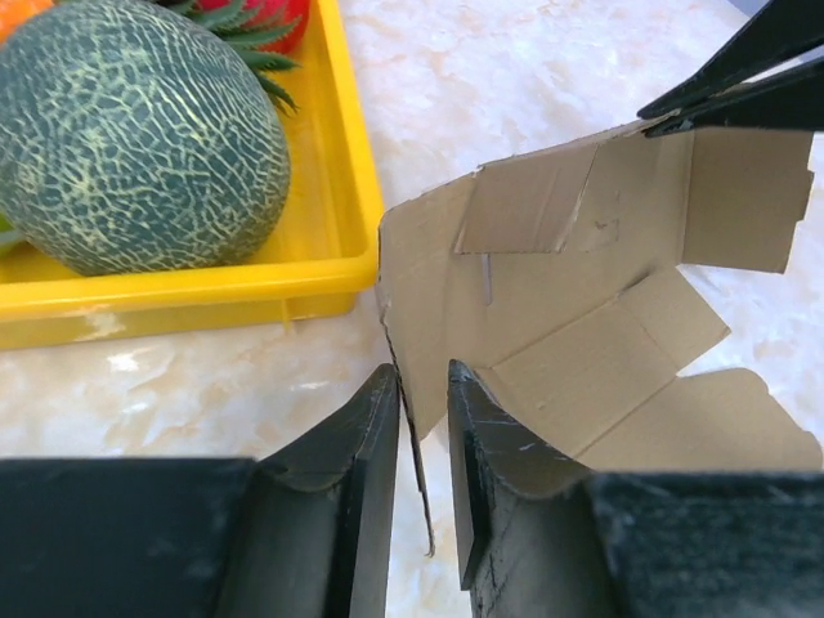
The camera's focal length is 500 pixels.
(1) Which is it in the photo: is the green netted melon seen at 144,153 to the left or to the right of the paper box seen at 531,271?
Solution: left
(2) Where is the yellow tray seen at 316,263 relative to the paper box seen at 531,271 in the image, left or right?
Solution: left
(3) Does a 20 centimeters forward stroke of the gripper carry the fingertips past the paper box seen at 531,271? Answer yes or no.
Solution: yes
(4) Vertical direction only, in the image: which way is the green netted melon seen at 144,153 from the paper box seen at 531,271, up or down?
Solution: up
